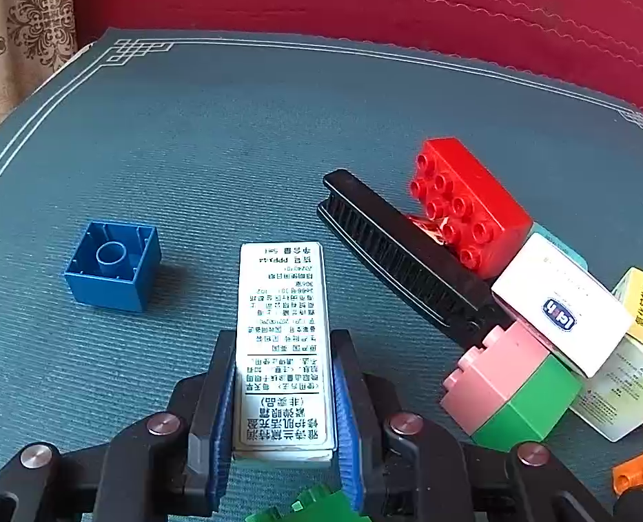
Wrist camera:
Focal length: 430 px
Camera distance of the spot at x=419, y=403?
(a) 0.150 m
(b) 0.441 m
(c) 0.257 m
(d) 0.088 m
(a) 0.150 m
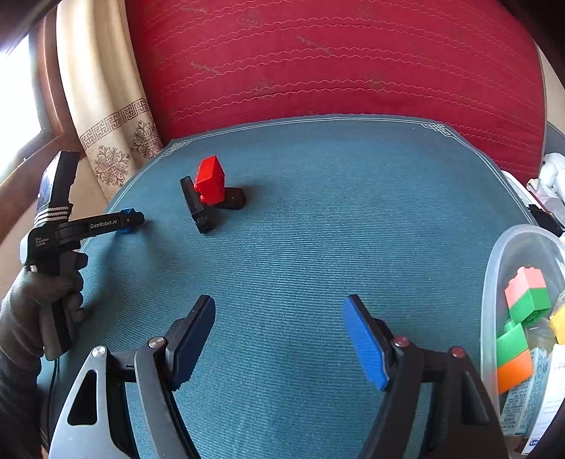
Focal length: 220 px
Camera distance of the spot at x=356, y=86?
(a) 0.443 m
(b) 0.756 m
(a) 0.443 m
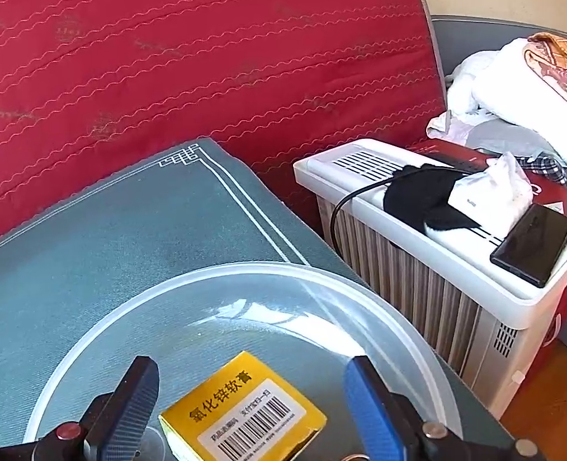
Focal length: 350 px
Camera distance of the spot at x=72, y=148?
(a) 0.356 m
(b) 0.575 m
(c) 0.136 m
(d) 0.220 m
(b) 0.575 m
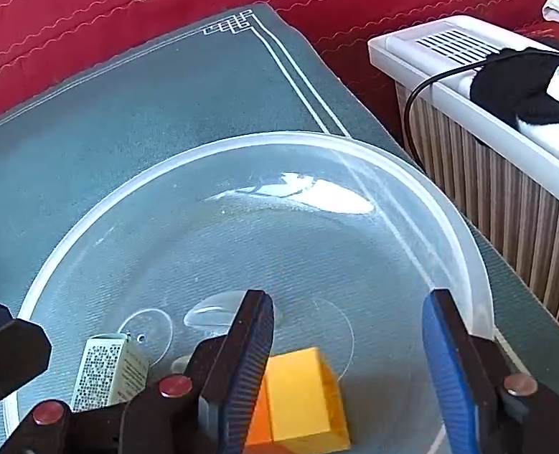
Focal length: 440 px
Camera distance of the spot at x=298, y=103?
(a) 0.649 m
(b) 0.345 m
(b) 0.345 m
